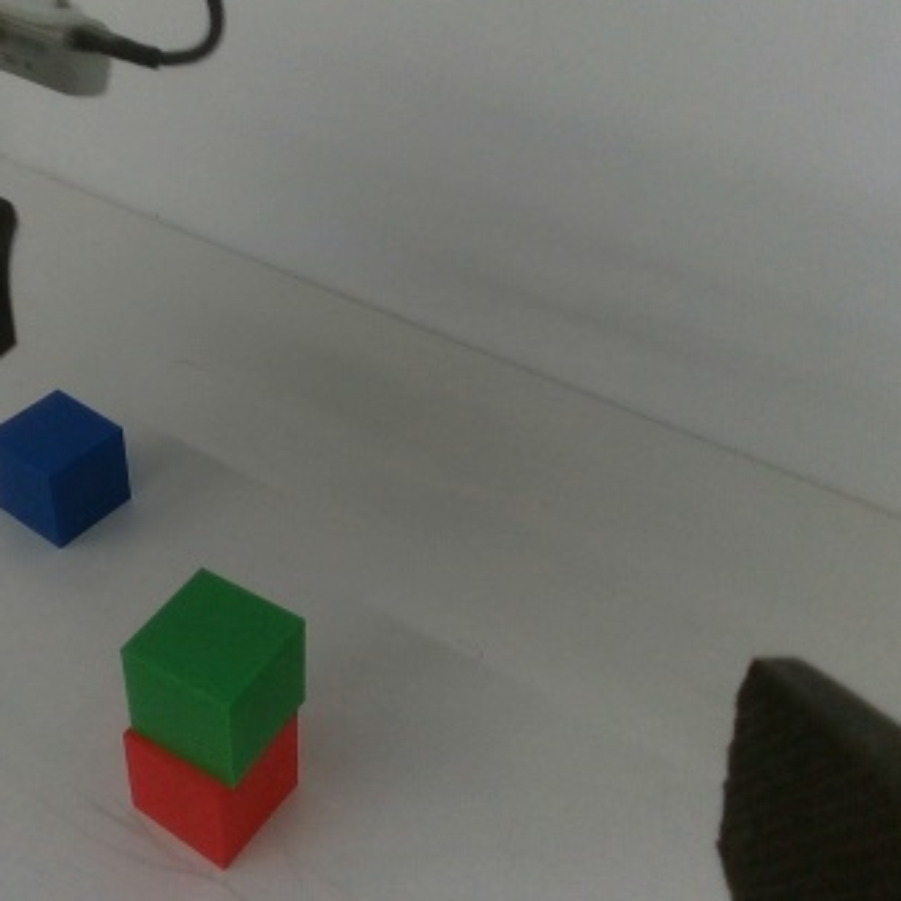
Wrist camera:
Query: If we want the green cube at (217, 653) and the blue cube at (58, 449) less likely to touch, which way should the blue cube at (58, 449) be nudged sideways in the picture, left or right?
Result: left
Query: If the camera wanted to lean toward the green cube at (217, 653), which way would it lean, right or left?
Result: left
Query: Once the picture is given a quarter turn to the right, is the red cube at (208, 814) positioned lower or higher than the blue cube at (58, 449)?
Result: lower
